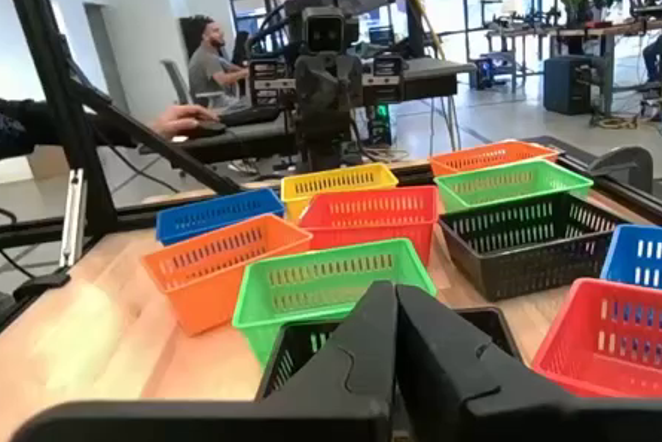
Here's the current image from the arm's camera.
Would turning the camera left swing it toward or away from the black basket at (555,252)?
away from

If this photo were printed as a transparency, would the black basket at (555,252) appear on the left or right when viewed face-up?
right

